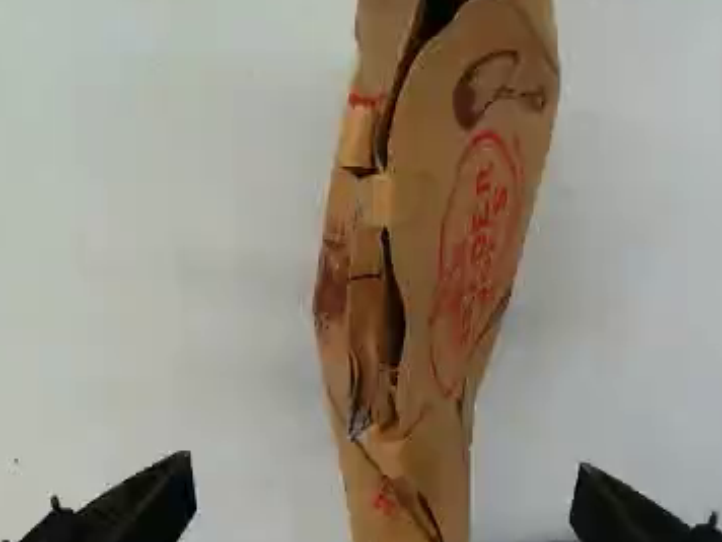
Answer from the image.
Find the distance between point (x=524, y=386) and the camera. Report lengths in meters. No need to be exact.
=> Around 0.56 meters
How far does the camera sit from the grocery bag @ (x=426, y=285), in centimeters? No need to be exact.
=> Around 25 centimeters
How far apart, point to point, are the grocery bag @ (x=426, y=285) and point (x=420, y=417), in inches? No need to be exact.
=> Around 3 inches
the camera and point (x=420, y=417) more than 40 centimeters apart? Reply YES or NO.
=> NO
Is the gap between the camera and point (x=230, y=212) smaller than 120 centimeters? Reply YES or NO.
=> YES
